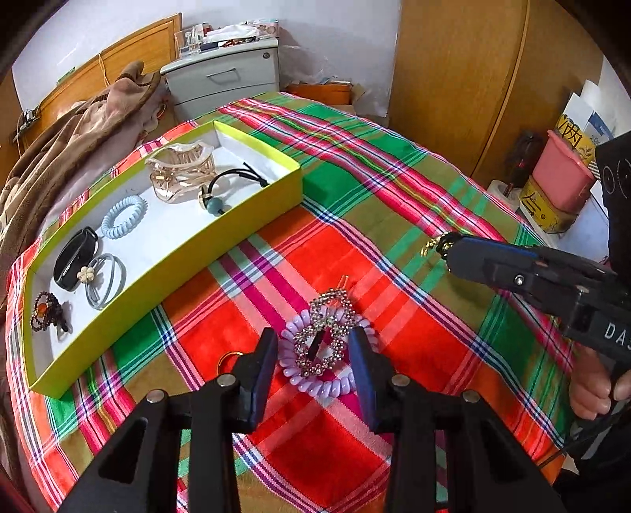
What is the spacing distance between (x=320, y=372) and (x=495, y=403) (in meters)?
0.113

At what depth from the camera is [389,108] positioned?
3.612 ft

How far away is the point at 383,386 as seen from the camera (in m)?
0.077

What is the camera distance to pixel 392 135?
245 mm

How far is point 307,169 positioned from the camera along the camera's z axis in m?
0.206

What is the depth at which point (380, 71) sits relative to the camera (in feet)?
3.044

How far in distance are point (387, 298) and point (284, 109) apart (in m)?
0.287

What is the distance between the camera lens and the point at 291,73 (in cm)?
78.7

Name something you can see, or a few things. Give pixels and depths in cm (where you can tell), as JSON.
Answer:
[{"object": "purple coil hair tie", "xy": [320, 385]}, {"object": "plaid cloth", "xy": [394, 205], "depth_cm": 18.3}, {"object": "yellow-green box", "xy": [205, 253], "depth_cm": 14.3}, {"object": "rhinestone hair clip", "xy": [325, 336], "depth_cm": 12.8}, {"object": "brown blanket", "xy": [75, 134]}, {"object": "gold ring", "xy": [229, 361]}]

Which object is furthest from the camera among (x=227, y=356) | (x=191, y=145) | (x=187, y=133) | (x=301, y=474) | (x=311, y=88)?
(x=311, y=88)

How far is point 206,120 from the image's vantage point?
278mm

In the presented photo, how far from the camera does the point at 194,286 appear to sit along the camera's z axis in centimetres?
14.6

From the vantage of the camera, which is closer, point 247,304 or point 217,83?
point 247,304

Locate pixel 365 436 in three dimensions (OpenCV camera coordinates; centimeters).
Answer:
(2.7, 8.3, 10.0)

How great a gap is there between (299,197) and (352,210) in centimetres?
4.2

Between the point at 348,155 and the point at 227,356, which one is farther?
the point at 348,155

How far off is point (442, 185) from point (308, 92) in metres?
0.965

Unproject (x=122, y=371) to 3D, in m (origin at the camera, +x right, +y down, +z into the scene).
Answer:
(-0.124, 0.066, 0.112)
